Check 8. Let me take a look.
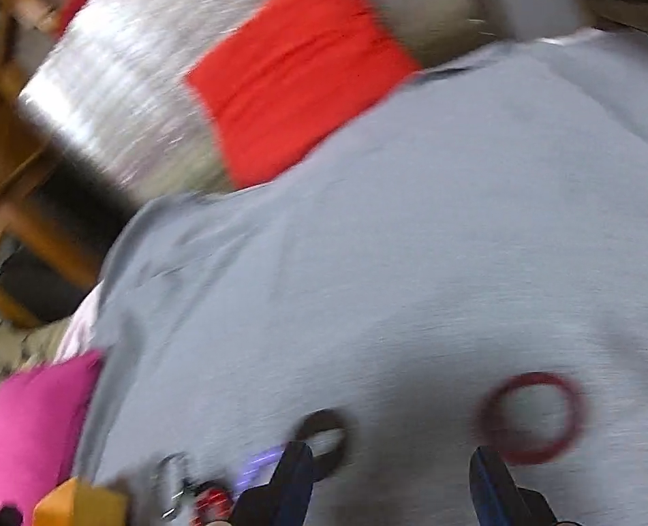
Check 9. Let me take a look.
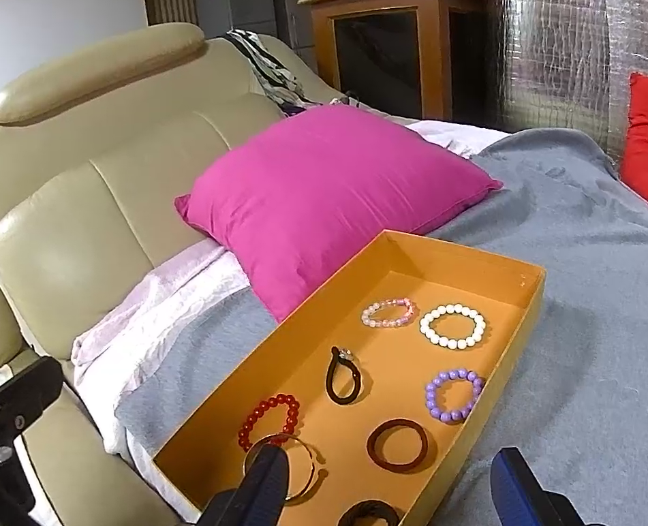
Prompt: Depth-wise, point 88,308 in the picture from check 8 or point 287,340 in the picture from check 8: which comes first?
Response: point 287,340 in the picture from check 8

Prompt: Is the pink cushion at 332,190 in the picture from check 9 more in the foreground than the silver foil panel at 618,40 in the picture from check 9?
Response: yep

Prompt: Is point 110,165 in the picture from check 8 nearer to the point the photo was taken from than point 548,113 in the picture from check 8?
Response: nope

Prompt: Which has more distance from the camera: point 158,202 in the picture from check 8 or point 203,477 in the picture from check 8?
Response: point 158,202 in the picture from check 8

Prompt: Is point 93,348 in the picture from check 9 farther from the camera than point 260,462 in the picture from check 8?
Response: yep

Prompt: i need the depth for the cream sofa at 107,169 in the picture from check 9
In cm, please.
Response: approximately 65.9 cm

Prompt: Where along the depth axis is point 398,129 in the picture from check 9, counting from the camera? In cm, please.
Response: approximately 63.6 cm

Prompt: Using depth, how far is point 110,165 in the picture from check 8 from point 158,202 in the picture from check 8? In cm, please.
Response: approximately 43.7 cm

